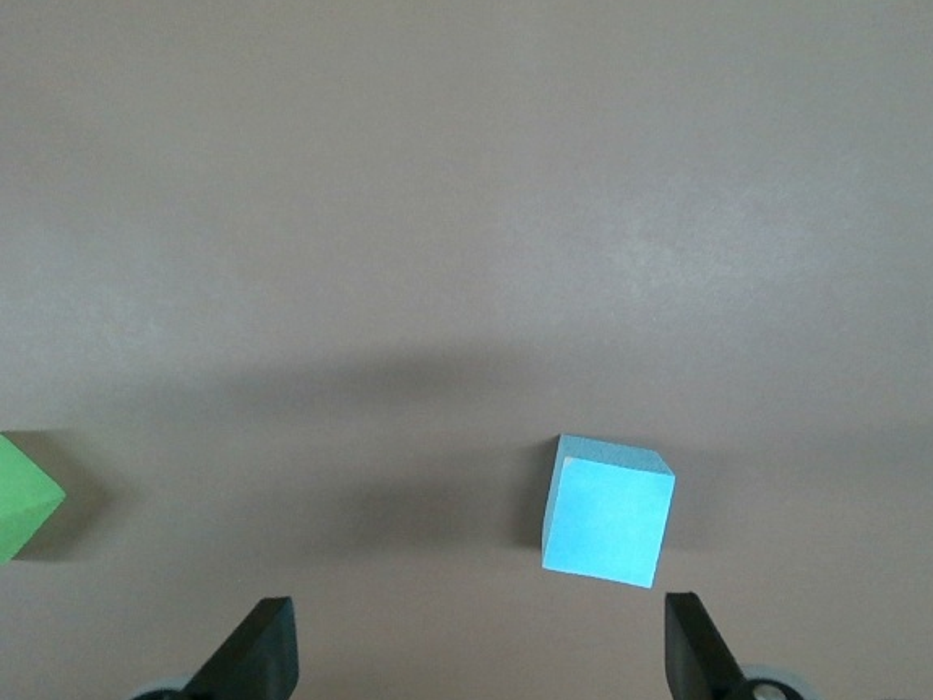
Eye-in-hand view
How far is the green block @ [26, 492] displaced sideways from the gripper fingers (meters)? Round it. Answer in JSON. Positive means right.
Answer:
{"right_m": -0.29}
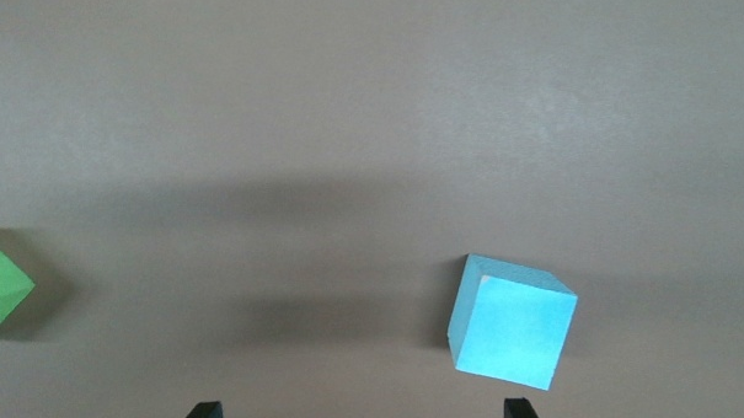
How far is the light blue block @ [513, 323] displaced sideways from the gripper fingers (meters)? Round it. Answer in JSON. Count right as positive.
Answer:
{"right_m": 0.08}
